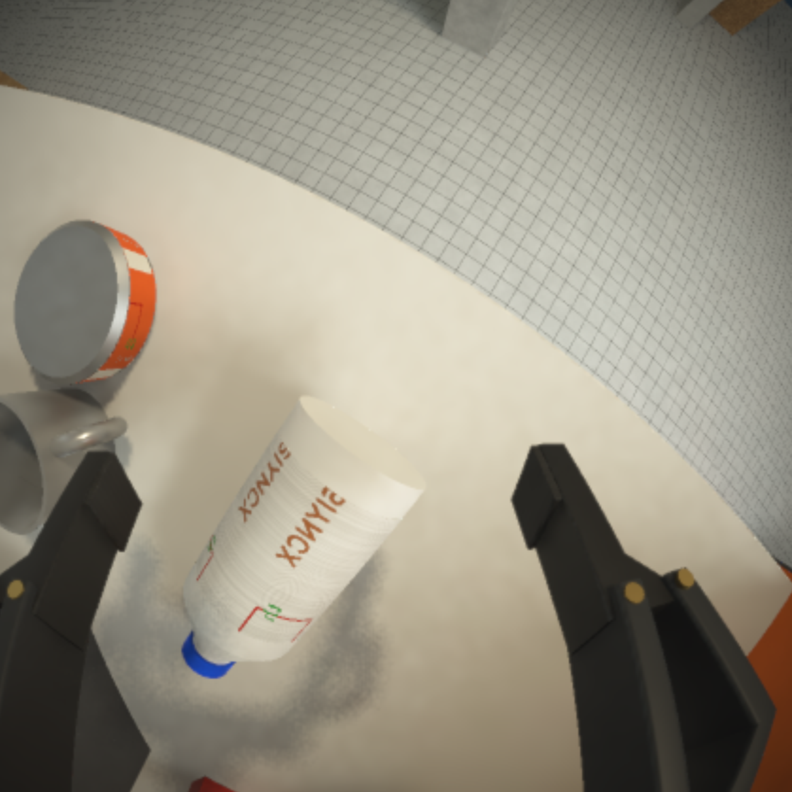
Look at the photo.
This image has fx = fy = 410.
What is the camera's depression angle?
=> 82°
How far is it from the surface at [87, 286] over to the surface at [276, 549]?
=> 0.149 m
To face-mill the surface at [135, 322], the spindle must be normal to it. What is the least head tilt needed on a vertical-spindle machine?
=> 90°
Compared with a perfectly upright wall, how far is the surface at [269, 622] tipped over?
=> 73°
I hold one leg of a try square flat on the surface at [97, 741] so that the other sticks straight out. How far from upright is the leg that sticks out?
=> 90°
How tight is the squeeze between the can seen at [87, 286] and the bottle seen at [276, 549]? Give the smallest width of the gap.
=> 0.088 m
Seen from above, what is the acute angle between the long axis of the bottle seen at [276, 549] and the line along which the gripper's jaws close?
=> 54°
